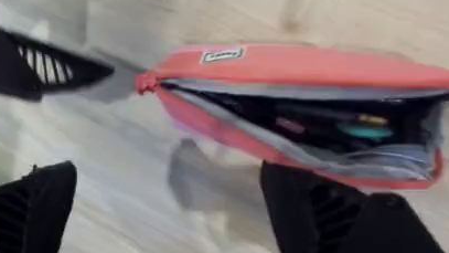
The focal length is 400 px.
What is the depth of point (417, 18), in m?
0.329
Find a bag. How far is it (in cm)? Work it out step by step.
Pixel: (329, 112)
Edge pixels: (154, 69), (440, 137)
Span in pixels = √((440 − 154)² + (137 − 69)²) = 294 px
Physical span ≈ 22.3 cm
Depth = focal length × physical span / span in pixels = 400 × 22.3 / 294 = 30.3 cm
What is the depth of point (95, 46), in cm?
41.0
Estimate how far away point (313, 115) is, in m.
0.315
